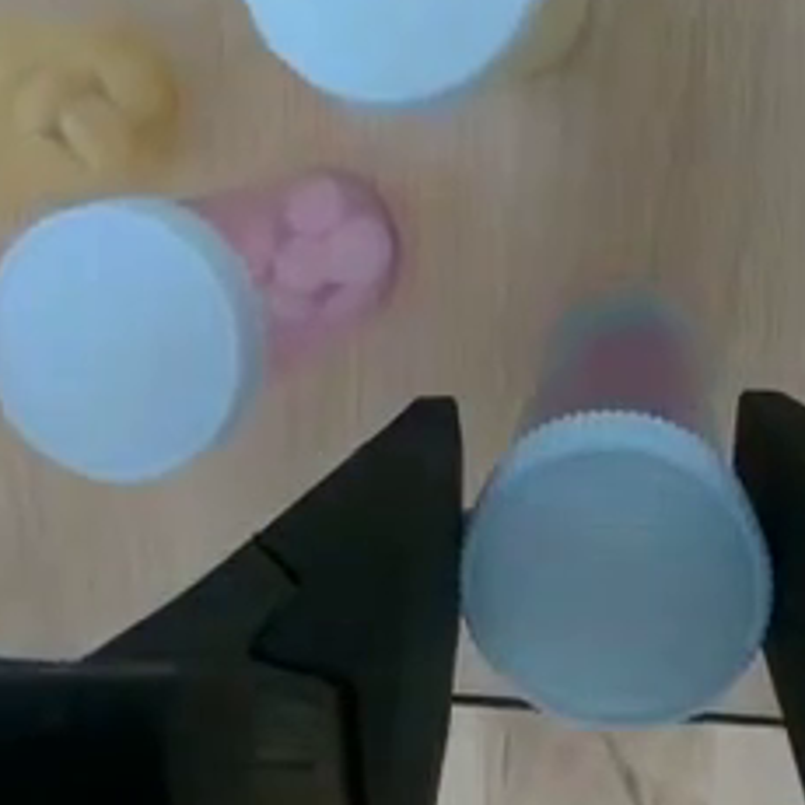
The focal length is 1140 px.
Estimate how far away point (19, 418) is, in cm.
10.4
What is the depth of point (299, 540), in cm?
7.5
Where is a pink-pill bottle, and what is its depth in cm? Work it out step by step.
Position in the image: (166, 295)
Opposite edges: (176, 200), (211, 446)
Span in pixels = √((211 - 176)² + (446 - 200)²) = 248 px
Physical span ≈ 2.3 cm
Distance from the camera = focal length · physical span / span in pixels = 1140 · 2.3 / 248 = 10.6 cm
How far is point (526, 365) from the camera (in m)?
0.16
